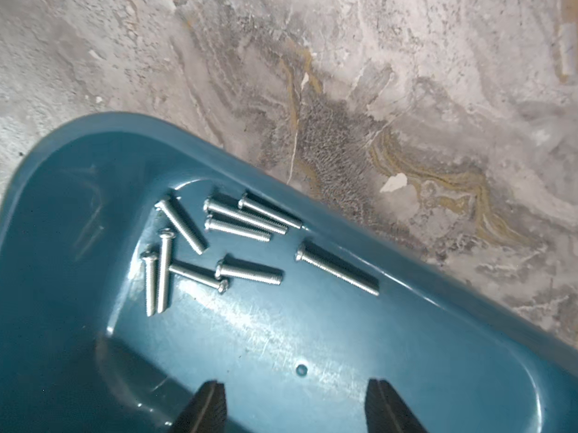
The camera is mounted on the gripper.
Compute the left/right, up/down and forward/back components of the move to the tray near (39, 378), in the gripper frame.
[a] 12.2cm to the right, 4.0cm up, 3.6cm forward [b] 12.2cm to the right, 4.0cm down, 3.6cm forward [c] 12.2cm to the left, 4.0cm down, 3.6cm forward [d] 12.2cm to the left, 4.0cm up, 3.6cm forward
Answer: [c]
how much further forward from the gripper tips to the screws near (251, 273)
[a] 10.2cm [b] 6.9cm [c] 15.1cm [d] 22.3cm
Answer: [b]
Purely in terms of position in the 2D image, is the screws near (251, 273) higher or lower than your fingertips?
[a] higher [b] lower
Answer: [a]
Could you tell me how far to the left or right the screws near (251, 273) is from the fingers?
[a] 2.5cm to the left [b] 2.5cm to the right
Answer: [a]
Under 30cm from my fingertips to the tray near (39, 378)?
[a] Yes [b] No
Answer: [a]
